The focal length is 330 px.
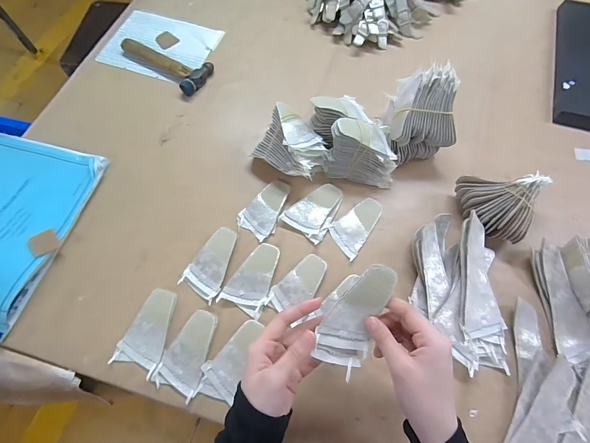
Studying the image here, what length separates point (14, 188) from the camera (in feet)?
1.707

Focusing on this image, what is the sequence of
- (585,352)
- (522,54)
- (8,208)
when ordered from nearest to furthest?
(585,352), (8,208), (522,54)

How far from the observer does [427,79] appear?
46.4 centimetres

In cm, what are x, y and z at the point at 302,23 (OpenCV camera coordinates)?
(1.6, -39.7, 67.6)

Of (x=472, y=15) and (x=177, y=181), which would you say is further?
(x=472, y=15)

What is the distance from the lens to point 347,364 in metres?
0.338

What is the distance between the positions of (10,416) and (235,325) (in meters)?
0.985

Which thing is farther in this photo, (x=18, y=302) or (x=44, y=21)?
(x=44, y=21)

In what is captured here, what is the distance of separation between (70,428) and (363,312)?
1.123m

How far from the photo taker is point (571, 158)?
0.536 meters

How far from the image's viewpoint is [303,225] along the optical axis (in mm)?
492

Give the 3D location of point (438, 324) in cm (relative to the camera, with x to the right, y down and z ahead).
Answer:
(18.0, 13.0, 40.9)

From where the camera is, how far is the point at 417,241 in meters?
0.444

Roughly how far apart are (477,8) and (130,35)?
70.1cm

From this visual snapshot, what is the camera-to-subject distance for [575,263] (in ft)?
1.424

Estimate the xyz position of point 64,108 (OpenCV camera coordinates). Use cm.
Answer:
(-40.9, -20.0, 60.1)

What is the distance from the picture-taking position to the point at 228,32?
67.2 cm

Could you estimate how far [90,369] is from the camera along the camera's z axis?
0.421 meters

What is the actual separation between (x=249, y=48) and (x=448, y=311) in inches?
22.72

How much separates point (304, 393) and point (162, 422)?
0.832 metres

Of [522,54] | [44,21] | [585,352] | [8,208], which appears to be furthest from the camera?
[44,21]

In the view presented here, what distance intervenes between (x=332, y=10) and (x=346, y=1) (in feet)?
0.100
